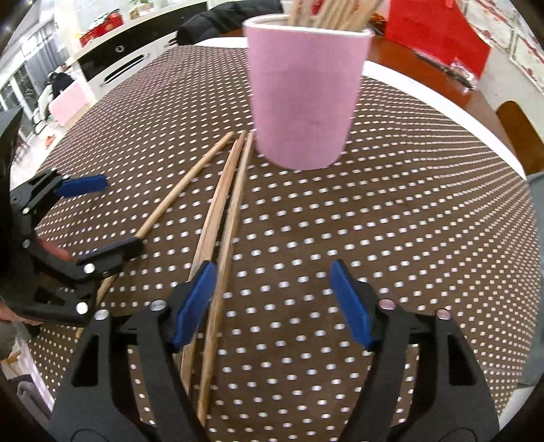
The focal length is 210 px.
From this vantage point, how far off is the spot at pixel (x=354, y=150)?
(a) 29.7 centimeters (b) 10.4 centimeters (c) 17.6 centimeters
c
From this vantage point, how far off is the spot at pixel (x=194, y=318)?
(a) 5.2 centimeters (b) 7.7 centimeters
b
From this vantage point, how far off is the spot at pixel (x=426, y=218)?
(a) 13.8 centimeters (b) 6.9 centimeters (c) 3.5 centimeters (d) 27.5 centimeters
a
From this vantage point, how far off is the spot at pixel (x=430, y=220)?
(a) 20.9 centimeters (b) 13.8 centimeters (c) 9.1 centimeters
b
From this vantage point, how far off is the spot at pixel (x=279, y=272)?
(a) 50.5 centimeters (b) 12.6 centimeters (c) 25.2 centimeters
b
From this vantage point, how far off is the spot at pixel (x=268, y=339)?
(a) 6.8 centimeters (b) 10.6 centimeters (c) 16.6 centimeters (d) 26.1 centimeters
b
